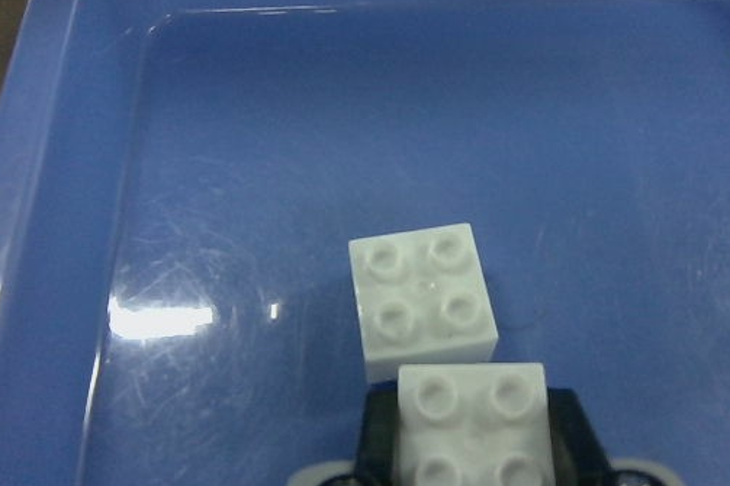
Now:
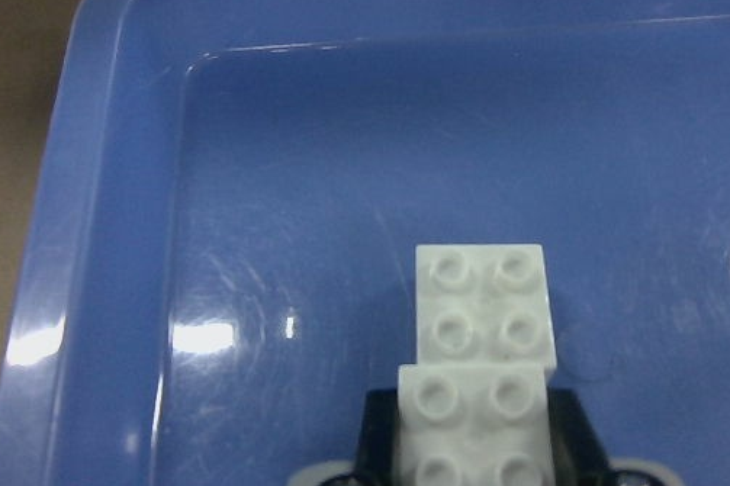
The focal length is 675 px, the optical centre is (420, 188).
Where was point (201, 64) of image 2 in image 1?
[162, 26]
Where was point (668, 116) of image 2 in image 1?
[615, 89]
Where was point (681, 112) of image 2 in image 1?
[627, 85]
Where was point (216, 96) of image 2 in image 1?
[177, 58]
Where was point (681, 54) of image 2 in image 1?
[632, 30]
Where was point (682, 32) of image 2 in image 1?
[634, 10]
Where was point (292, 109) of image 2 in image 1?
[250, 72]
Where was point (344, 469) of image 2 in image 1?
on the gripper
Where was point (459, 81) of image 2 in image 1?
[415, 51]
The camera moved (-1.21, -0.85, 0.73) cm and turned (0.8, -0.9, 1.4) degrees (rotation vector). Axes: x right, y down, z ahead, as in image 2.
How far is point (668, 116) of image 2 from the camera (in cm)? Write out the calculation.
In image 1: (615, 89)
Lens distortion: small
Without the rotation = (615, 89) rotated by (-0.8, 0.9, -1.4) degrees = (624, 93)
Shift in x = 624 - 668 = -44 px
Pixels from centre = 624 - 420 = 204 px
Depth = (focal length · move right - pixels from centre · move ahead) / shift = (675 · (-1.21) - 204 · 0.73) / (-44) = (-816.75 - 148.92) / (-44) = -965.67 / (-44) = 21.9 cm
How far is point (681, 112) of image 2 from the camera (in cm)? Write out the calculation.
In image 1: (627, 85)
Lens distortion: small
Without the rotation = (627, 85) rotated by (-0.8, 0.9, -1.4) degrees = (636, 89)
Shift in x = 636 - 681 = -45 px
Pixels from centre = 636 - 420 = 216 px
Depth = (focal length · move right - pixels from centre · move ahead) / shift = (675 · (-1.21) - 216 · 0.73) / (-45) = (-816.75 - 157.68) / (-45) = -974.43 / (-45) = 21.7 cm
